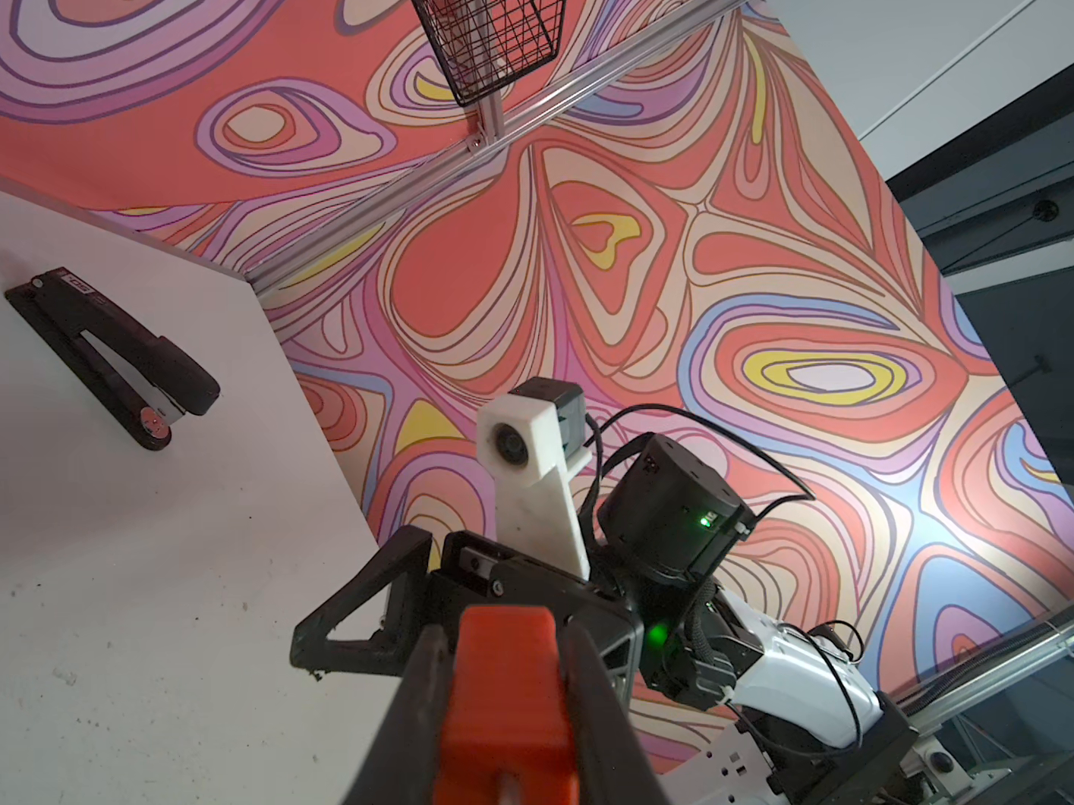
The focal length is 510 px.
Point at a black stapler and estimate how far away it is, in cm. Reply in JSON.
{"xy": [137, 372], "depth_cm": 44.8}
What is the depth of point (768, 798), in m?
0.425
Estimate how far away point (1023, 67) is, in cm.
166.3
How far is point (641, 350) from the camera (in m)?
0.805
